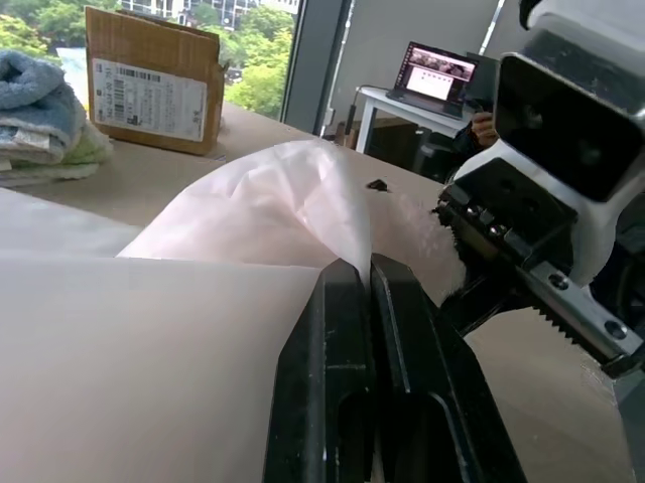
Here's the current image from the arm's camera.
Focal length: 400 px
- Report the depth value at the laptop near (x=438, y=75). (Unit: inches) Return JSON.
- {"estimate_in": 39.7}
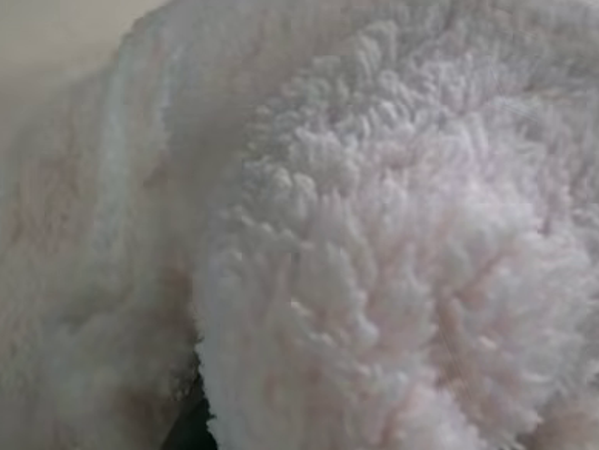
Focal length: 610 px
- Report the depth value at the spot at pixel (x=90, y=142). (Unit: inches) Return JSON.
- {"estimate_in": 3.7}
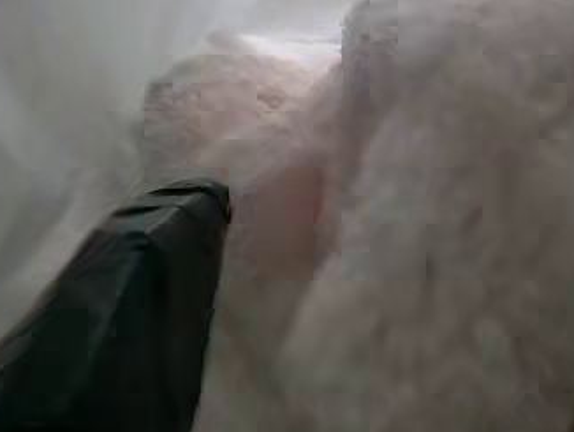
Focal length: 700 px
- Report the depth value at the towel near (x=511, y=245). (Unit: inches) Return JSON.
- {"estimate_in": 2.8}
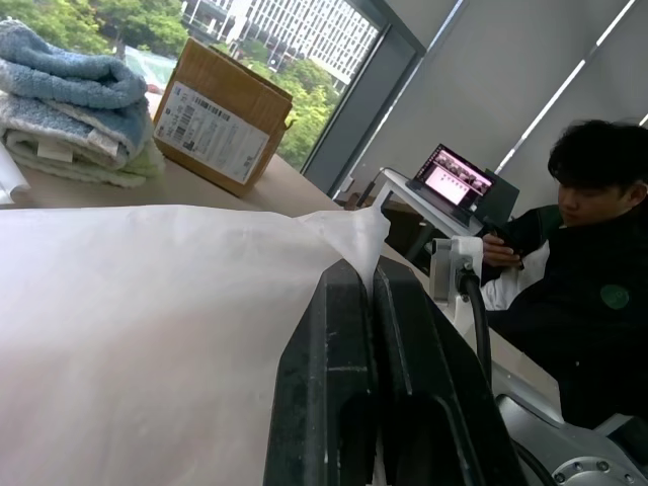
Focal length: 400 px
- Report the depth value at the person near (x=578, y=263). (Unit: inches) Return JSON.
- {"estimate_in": 35.1}
